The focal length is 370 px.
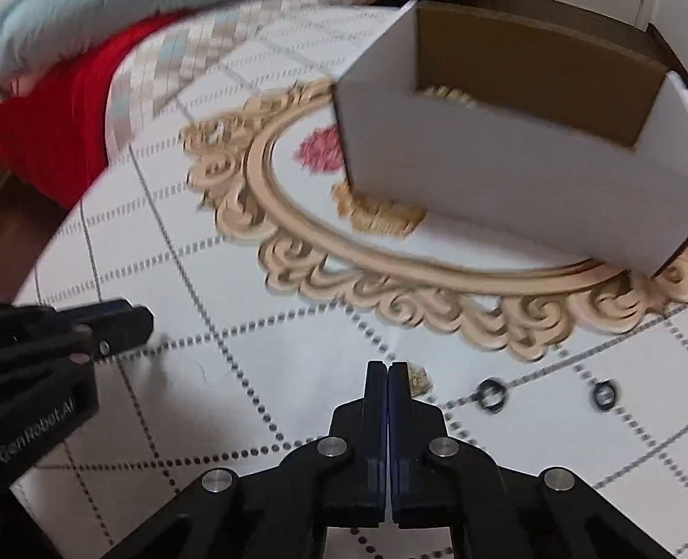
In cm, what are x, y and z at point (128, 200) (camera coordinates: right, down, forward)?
(-15.7, -5.5, 23.0)

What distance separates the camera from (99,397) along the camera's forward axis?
0.520ft

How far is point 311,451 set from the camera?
0.233ft

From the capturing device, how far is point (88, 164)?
1.236ft

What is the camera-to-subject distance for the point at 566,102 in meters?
0.192

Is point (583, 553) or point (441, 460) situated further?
point (441, 460)

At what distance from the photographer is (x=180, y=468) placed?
13.7 cm

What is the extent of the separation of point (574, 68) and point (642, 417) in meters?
0.205

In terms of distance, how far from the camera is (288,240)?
18.8 centimetres

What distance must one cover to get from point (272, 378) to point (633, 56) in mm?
271

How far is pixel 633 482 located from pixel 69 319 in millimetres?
236

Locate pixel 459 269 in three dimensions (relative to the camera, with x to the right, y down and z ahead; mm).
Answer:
(53, -5, 165)

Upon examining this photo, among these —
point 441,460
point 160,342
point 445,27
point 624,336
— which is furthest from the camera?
point 445,27

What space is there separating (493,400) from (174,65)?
42.1 centimetres

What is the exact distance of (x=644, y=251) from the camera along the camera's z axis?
13.3 cm

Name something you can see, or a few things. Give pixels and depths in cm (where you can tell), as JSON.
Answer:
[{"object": "gold earring", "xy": [420, 379]}, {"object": "open white cardboard box", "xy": [522, 171], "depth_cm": 13.5}, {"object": "round table", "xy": [660, 411], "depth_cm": 11.3}]

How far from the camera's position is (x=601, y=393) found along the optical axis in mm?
125

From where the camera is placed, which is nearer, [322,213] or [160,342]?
[160,342]
